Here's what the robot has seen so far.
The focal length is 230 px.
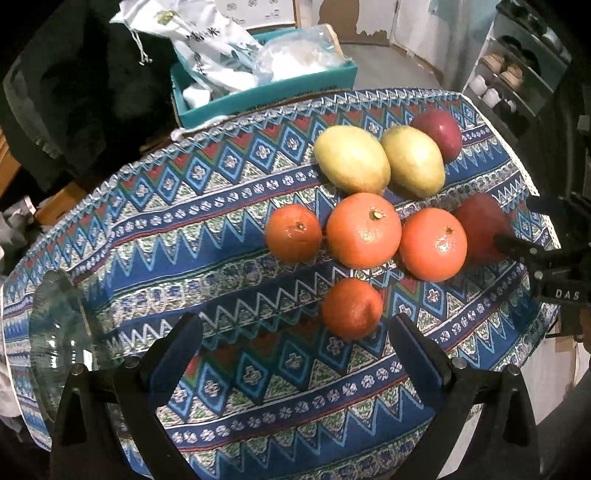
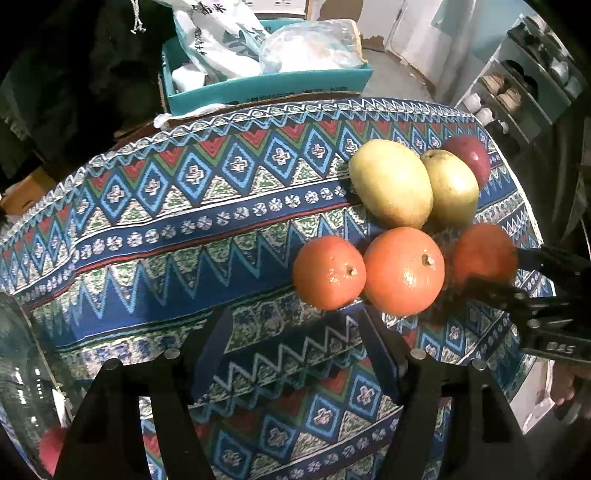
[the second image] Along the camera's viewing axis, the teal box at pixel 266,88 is 267 millimetres out.
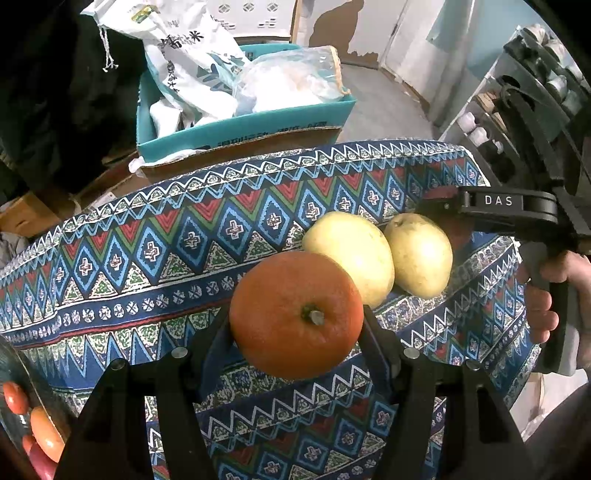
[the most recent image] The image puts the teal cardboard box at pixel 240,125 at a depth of 272 millimetres.
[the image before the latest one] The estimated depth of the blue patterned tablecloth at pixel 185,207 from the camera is 154 millimetres.
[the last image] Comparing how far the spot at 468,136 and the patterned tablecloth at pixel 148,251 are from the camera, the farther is the spot at 468,136.
